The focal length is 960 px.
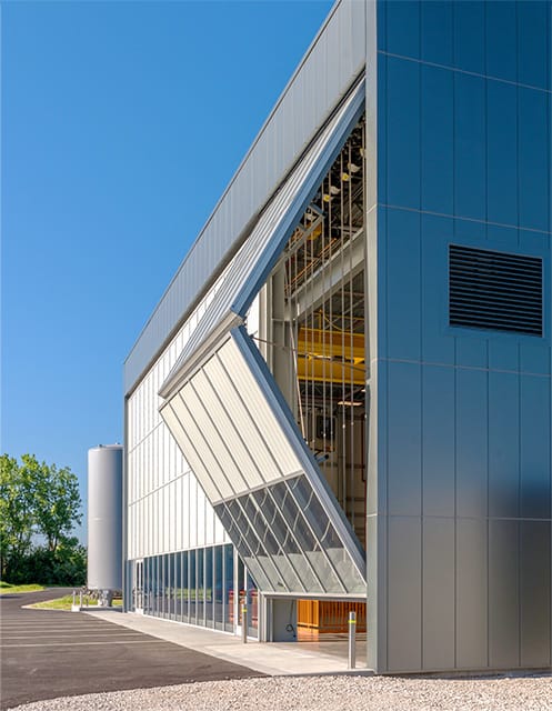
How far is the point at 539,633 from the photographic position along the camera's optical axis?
17688mm

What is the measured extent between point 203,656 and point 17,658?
4.26m

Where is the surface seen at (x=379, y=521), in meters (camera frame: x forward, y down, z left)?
(16.59, 2.86, -1.78)

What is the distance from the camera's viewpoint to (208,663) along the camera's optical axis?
18.8 meters

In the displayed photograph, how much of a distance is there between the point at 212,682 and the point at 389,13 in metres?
12.3

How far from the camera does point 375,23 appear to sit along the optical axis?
17797 mm

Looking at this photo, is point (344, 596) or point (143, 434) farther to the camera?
point (143, 434)

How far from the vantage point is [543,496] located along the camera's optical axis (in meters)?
18.1

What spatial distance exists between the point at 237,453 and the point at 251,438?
1522 millimetres

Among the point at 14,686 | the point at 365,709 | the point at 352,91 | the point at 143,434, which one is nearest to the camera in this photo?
the point at 365,709

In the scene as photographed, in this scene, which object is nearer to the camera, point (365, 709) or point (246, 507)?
point (365, 709)

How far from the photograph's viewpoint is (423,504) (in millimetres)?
17047

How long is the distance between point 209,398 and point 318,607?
10.5 metres

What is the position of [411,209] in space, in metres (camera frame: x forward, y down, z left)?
(17.81, -2.70, -2.50)

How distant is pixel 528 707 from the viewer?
43.8 feet

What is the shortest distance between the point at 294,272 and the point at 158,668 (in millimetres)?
10473

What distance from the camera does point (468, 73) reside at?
18.7 m

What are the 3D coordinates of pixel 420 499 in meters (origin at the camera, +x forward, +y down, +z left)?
(17.05, 2.54, -2.55)

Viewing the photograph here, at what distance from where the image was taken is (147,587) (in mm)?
42406

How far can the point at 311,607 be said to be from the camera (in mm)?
29141

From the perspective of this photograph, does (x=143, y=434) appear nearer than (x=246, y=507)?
No

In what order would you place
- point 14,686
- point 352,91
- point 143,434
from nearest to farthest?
point 14,686, point 352,91, point 143,434

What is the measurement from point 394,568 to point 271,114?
12.6 meters
